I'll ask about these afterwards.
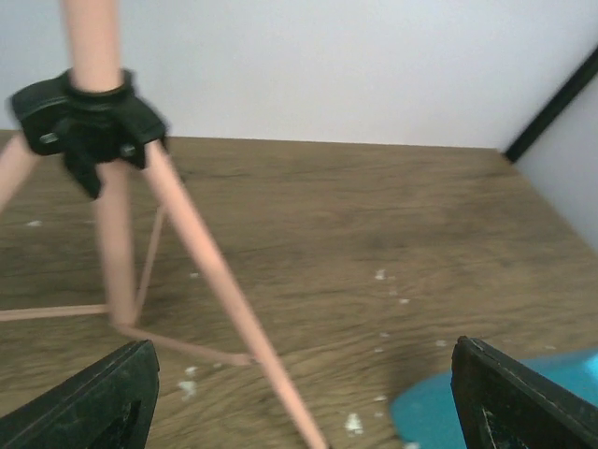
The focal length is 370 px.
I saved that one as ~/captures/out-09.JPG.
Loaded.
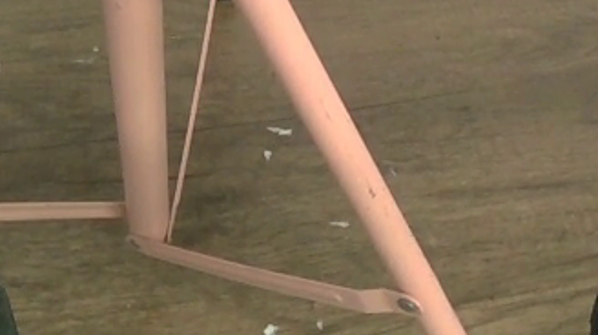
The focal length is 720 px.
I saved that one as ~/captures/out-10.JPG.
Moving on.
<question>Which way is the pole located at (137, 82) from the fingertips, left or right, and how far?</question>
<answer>For the fingers to line up with the pole located at (137, 82), the hand should shift 0.057 m to the left.</answer>
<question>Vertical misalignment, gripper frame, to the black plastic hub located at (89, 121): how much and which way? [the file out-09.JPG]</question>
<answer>In the end effector frame, the vertical misalignment between the approach axis and the black plastic hub located at (89, 121) is 0.048 m up.</answer>
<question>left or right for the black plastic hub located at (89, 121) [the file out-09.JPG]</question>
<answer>Horizontally, the black plastic hub located at (89, 121) is offset from the gripper to the left.</answer>
